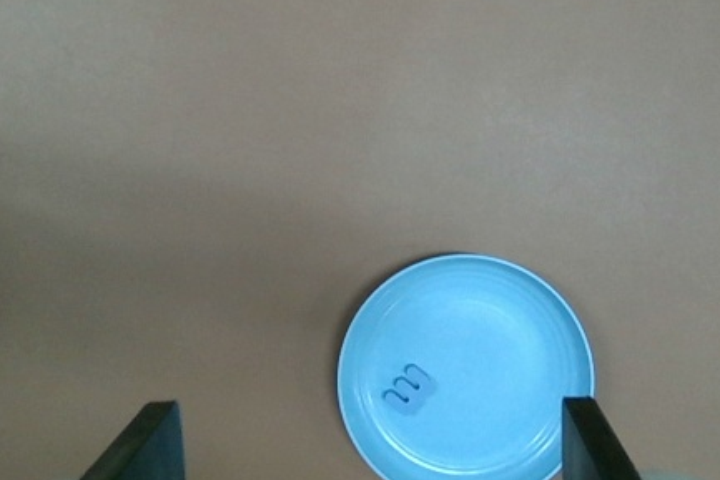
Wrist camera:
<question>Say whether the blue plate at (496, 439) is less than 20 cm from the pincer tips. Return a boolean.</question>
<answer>False</answer>
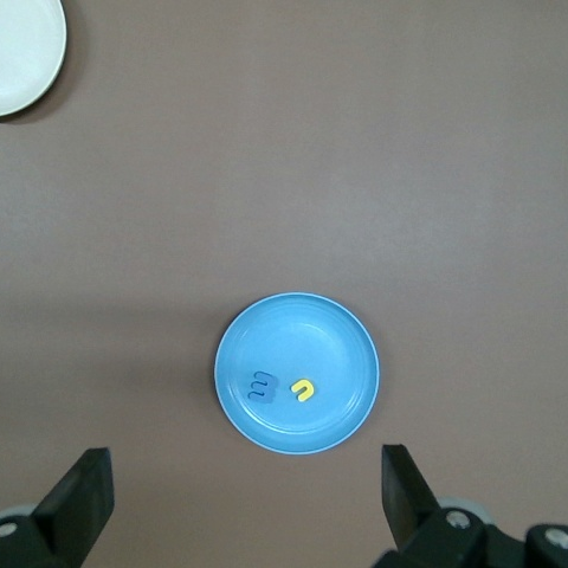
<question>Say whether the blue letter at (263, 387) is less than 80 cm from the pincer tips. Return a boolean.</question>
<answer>True</answer>
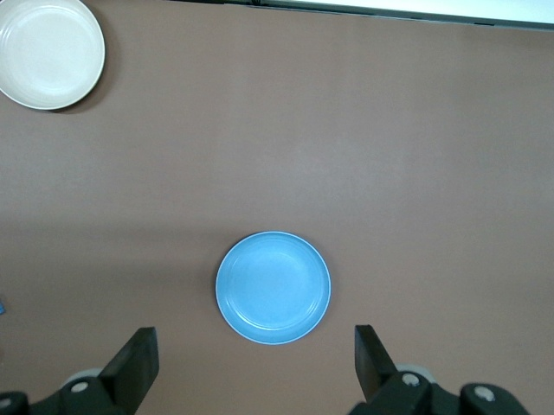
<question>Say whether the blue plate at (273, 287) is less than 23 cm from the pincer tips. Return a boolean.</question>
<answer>False</answer>
